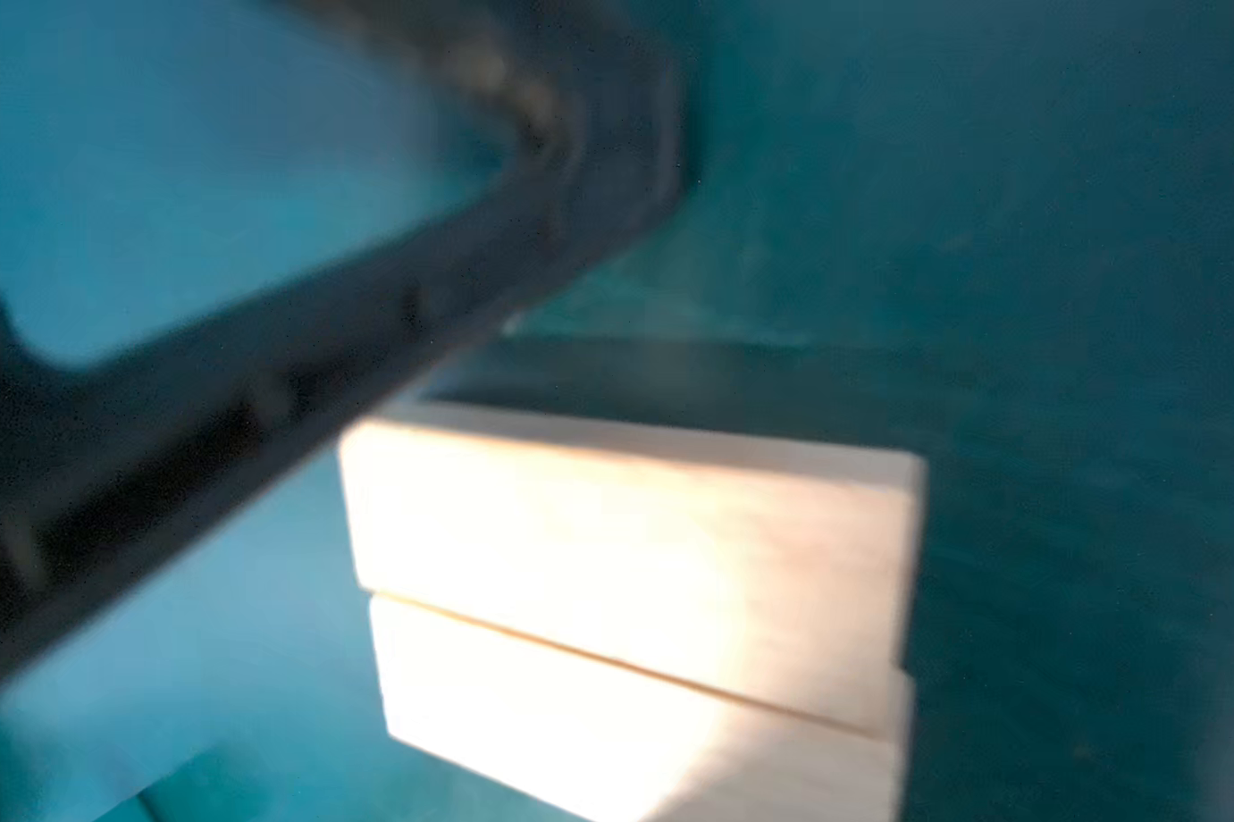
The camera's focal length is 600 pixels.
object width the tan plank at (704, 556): 26 mm
